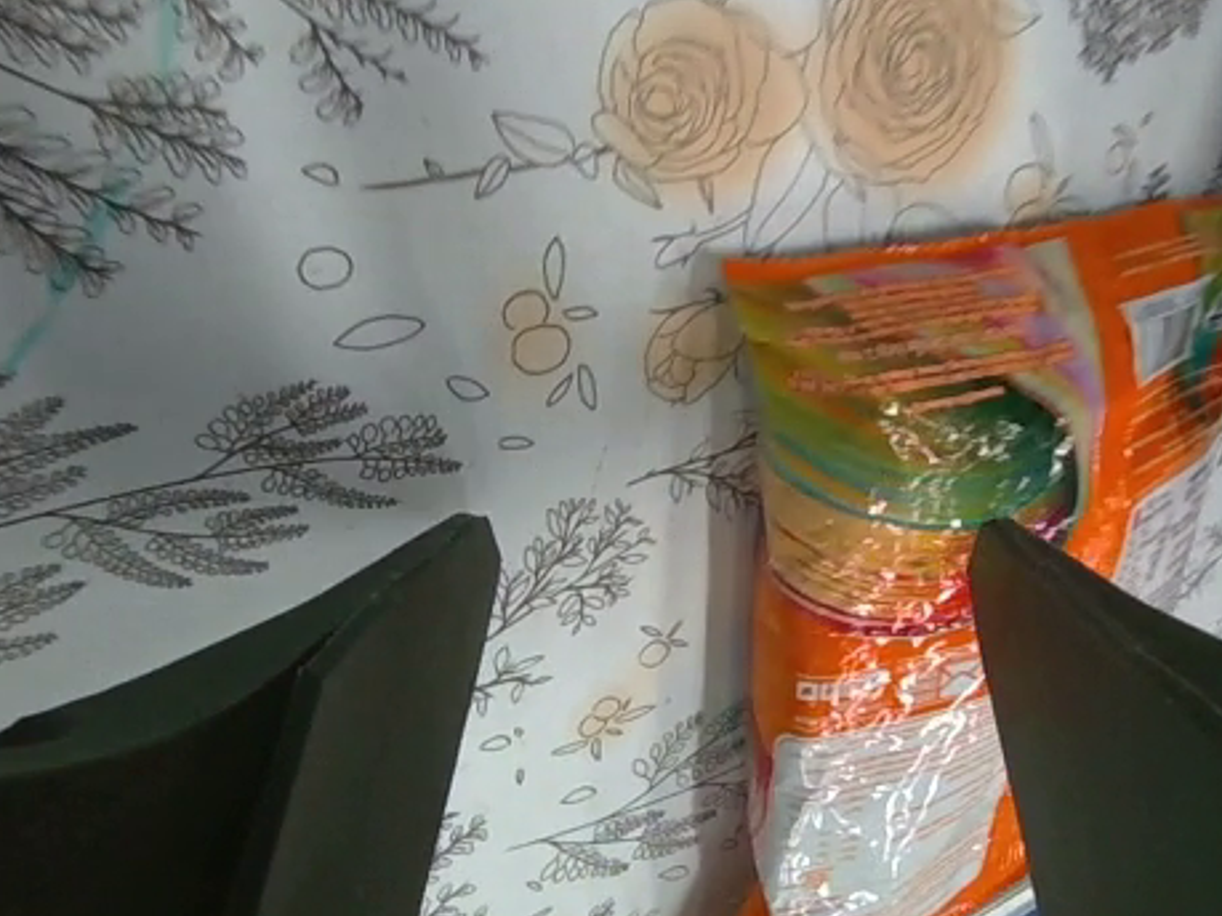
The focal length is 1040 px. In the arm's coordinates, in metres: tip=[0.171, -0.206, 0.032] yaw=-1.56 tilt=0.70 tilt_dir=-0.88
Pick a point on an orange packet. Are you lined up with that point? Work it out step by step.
Orange packet: at (949, 525)
Going straight down, the gripper lands at: (644, 463)
Offset right in the image: about 0.039 m
Offset up in the image: about -0.009 m
Image right, in the arm's axes = (cos(yaw), sin(yaw)) = (cos(-1.56), sin(-1.56)) = (0.011, -1.000)
Image up, in the arm's axes = (-sin(yaw), cos(yaw)) = (1.000, 0.011)
Move = offset right * image right + offset up * image up = 0.039 * (0.011, -1.000) + (-0.009) * (1.000, 0.011) = (-0.009, -0.039) m
New position = tip + move = (0.171, -0.206) + (-0.009, -0.039) = (0.162, -0.245) m
Length of the move = sqrt((-0.009)^2 + (-0.039)^2) = 0.040 m
Lined up (within 0.02 m)? 0.040 >= 0.02, so no
